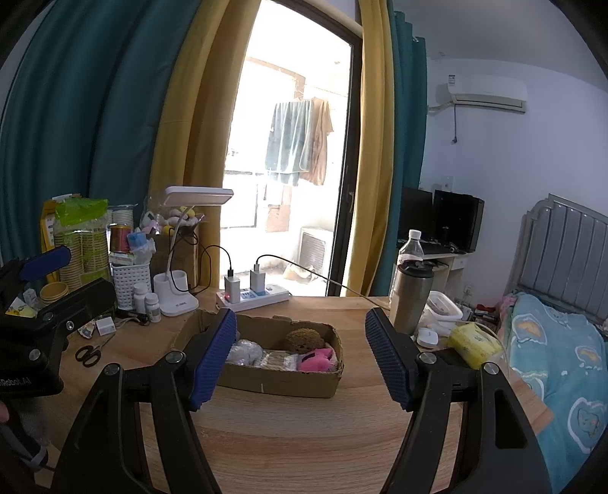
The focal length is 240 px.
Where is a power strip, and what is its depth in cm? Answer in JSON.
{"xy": [253, 296], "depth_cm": 57.5}
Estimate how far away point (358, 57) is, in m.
1.106
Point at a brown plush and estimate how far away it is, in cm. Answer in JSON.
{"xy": [303, 339], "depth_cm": 38.2}
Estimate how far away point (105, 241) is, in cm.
38.6
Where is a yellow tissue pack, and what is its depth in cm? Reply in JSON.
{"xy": [475, 344], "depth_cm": 35.4}
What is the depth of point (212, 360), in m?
0.083
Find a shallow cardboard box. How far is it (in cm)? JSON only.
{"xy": [281, 382], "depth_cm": 29.7}
